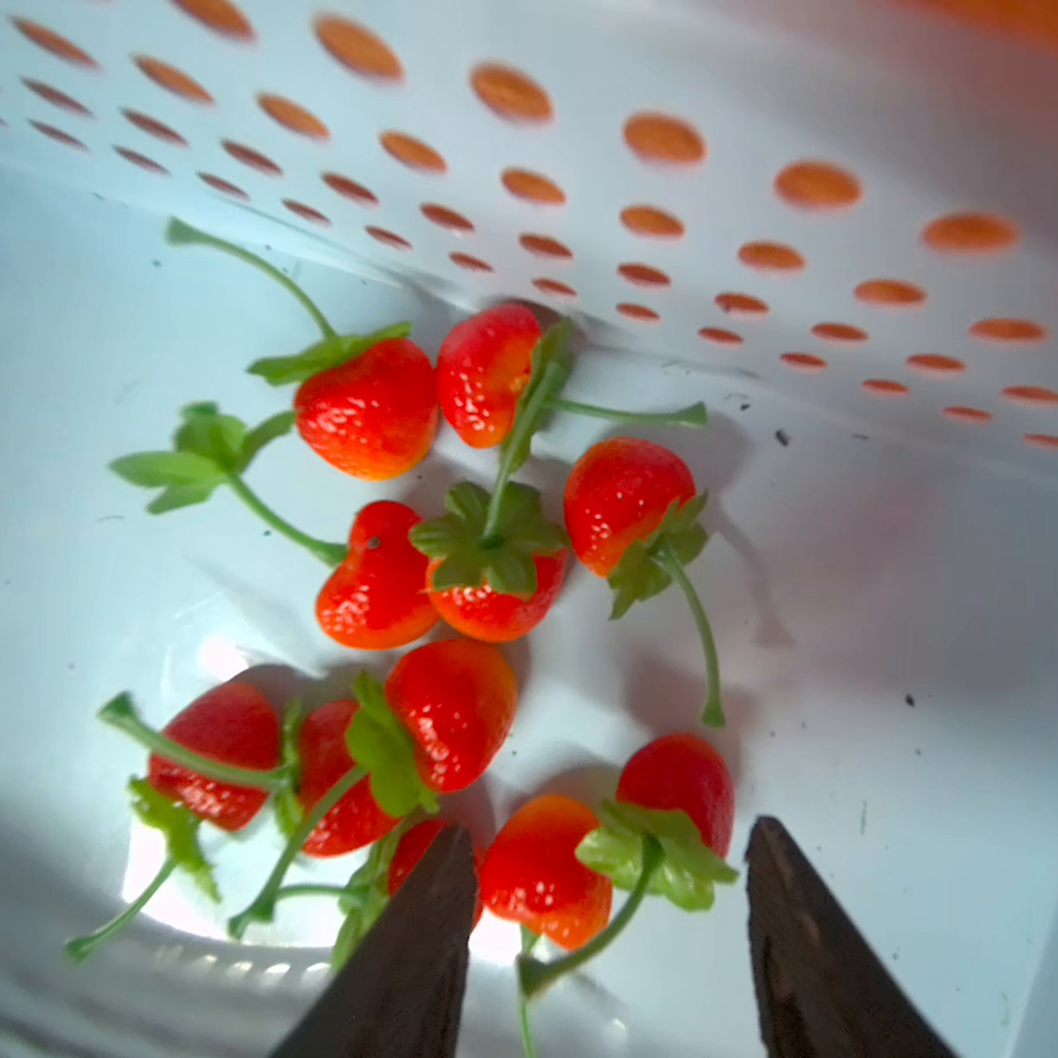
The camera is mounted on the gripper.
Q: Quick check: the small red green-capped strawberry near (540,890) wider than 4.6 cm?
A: No
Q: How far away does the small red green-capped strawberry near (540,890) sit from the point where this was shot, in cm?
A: 11.5 cm
